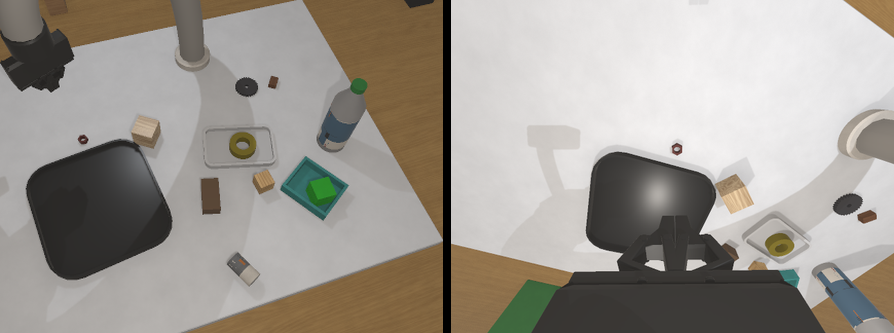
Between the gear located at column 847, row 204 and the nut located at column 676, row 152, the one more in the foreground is the nut.
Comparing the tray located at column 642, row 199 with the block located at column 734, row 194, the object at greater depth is the tray.
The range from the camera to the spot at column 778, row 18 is 23.2 cm.
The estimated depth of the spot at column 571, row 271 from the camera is 46.8 cm.
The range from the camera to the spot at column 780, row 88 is 27.1 cm.
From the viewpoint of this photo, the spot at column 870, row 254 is 45.0 cm away.
